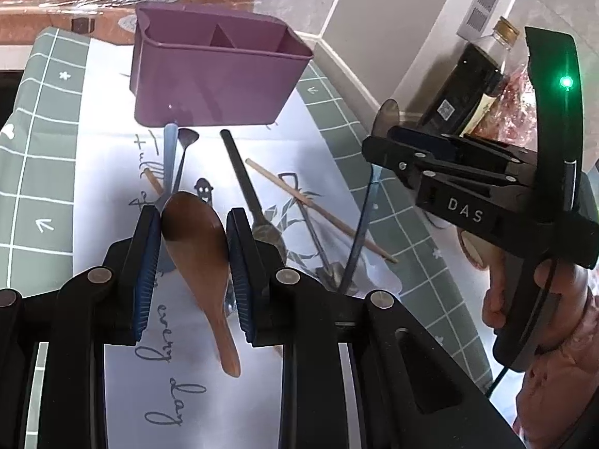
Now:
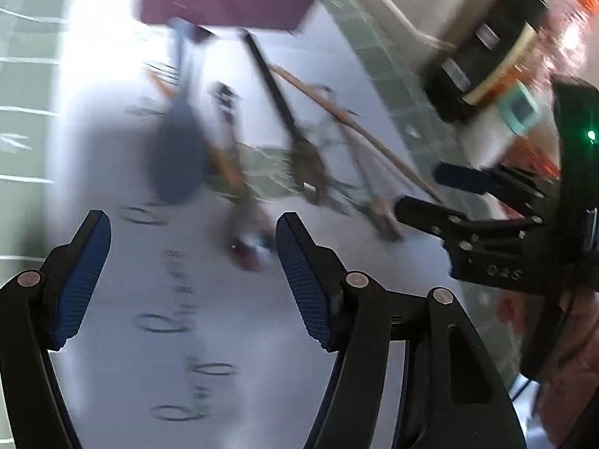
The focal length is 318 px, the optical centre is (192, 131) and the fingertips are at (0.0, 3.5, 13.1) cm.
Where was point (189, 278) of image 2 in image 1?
[173, 324]
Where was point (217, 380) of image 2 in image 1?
[193, 396]
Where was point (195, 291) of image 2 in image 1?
[178, 333]
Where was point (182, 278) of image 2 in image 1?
[169, 324]
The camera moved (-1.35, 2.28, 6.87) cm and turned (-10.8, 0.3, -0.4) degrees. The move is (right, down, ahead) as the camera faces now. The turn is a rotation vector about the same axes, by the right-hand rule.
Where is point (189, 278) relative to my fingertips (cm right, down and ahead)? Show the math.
Match in image 1: (173, 324)
Lens distortion: too large to triangulate
Depth by eye ≈ 14.7 cm
Right of the camera ≈ -0.1 cm
Down from the camera ≈ 7.3 cm
Offset = (right, down, depth) − fingertips = (-0.1, 7.3, 14.7) − (0.0, 3.5, 13.1) = (-0.1, 3.8, 1.6) cm
Is that point where the fingertips would close? no
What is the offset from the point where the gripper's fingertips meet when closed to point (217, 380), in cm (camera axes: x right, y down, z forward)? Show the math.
Match in image 1: (193, 396)
Lens distortion: too large to triangulate
Depth by eye ≈ 11.9 cm
Right of the camera ≈ 1.3 cm
Down from the camera ≈ 12.0 cm
Offset = (right, down, depth) − fingertips = (1.3, 12.0, 11.9) − (0.0, 3.5, 13.1) = (1.3, 8.5, -1.2) cm
Is that point where the fingertips would close? no
